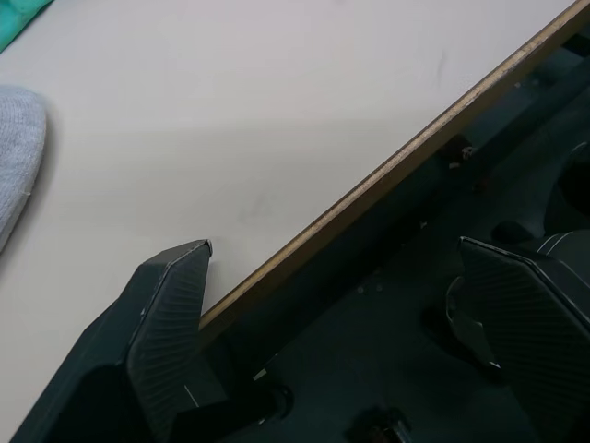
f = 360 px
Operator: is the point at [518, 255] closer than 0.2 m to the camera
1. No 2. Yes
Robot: 2
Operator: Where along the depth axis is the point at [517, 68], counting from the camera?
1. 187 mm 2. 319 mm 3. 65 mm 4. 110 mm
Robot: 4
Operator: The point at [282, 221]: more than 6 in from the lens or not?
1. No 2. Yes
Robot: 1
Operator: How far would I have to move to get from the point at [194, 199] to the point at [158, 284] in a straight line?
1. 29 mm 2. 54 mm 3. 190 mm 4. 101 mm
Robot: 2
